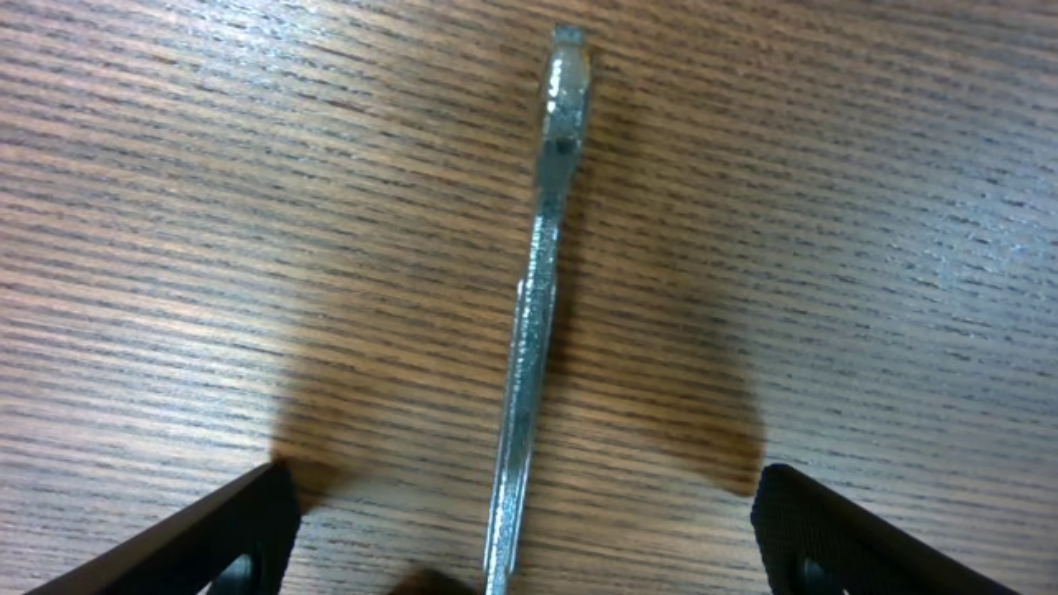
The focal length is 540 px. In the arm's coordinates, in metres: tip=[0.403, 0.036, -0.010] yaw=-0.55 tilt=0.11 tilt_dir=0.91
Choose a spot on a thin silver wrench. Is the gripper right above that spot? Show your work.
Thin silver wrench: pixel (567, 76)
Where the gripper would land: (524, 481)
Error right in the image ≈ 0.006 m
Error up in the image ≈ 0.068 m
Image right, in the arm's axes = (cos(yaw), sin(yaw)) = (cos(-0.55), sin(-0.55)) = (0.853, -0.523)
Image up, in the arm's axes = (-sin(yaw), cos(yaw)) = (0.523, 0.853)
Move = error right · image right + error up · image up = 0.006 · (0.853, -0.523) + 0.068 · (0.523, 0.853) = (0.041, 0.055) m
New position = tip + move = (0.403, 0.036) + (0.041, 0.055) = (0.444, 0.091) m
Distance to move = √(0.041² + 0.055²) = 0.069 m
Lined up (within 0.02 m)? 0.069 ≥ 0.02, so no
